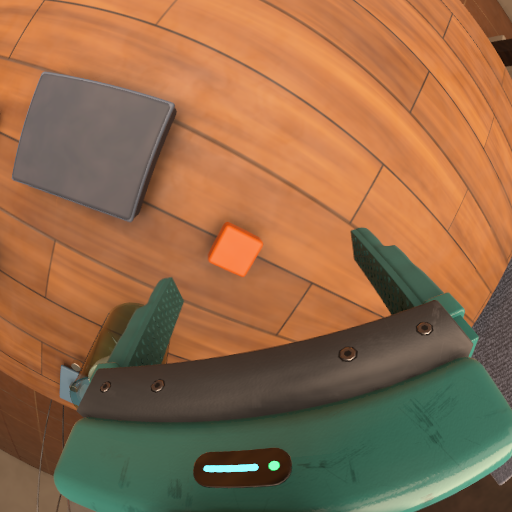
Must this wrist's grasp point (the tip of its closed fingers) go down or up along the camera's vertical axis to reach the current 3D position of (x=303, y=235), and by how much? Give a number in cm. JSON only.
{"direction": "up", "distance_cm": 3.1}

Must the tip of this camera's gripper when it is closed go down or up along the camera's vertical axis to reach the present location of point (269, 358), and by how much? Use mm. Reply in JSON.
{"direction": "down", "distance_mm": 18}

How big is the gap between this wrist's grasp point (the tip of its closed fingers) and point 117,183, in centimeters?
16.1

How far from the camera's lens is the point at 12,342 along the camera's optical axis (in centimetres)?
27.4

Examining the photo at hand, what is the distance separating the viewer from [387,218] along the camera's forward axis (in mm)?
313

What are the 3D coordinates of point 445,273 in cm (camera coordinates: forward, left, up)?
(37.8, -34.3, -3.2)

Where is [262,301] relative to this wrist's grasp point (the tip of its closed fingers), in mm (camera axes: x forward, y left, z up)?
(170, -5, -50)

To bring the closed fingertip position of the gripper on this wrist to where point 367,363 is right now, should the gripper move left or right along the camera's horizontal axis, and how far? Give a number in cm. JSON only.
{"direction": "right", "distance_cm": 2.1}

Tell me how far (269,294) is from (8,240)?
36.0 centimetres

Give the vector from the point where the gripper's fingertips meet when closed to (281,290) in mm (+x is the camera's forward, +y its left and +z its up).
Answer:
(169, -28, -36)

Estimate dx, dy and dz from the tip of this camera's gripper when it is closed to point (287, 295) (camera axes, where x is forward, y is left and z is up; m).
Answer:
(0.173, -0.037, -0.043)

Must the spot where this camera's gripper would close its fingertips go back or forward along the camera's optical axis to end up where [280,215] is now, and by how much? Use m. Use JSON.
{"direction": "forward", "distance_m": 0.133}

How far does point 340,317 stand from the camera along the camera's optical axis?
1.174ft

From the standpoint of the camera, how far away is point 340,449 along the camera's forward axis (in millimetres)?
35

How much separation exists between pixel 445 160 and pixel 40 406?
8.406 feet

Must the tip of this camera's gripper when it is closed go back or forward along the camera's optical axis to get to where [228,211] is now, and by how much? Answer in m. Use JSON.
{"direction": "forward", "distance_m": 0.121}

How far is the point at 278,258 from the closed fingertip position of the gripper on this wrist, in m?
0.154

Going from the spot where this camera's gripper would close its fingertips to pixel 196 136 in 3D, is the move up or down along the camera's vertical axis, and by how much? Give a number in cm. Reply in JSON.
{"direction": "up", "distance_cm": 12.9}

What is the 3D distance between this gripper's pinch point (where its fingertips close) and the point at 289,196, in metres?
0.151

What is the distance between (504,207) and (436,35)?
0.376m
